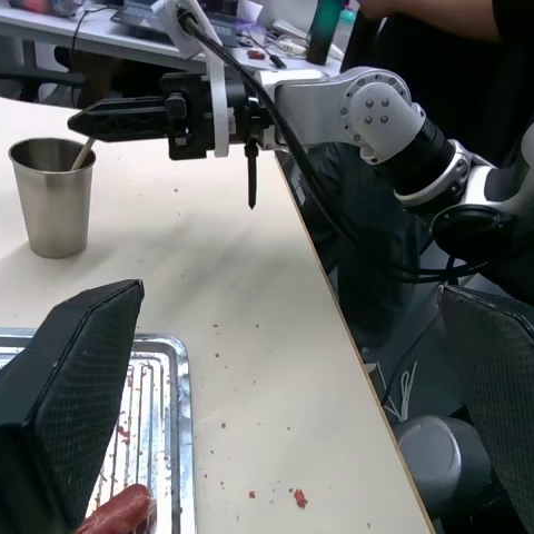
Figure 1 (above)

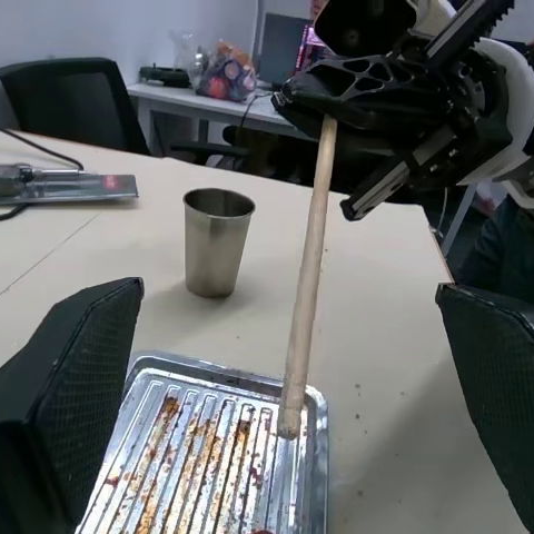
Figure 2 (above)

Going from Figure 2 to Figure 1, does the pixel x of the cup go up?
no
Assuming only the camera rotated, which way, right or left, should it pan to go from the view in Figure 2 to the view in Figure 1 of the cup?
right
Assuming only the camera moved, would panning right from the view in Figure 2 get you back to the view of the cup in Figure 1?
yes
